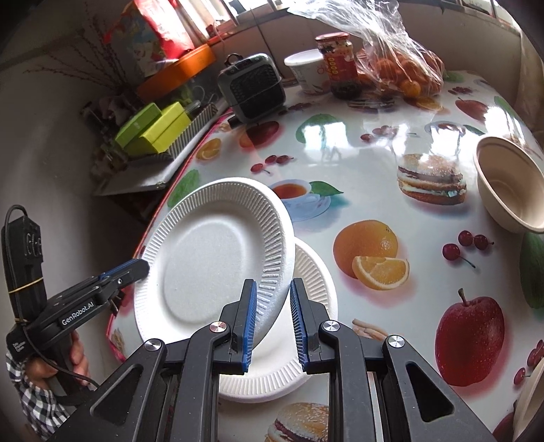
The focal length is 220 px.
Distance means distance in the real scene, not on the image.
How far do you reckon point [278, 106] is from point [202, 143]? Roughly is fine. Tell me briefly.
approx 20 cm

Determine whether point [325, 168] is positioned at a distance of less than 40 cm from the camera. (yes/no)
yes

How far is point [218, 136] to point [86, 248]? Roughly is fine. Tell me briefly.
93 cm

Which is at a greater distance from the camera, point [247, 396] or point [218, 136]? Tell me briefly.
Point [218, 136] is further away.

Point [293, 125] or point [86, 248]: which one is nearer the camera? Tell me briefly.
Point [293, 125], I think.

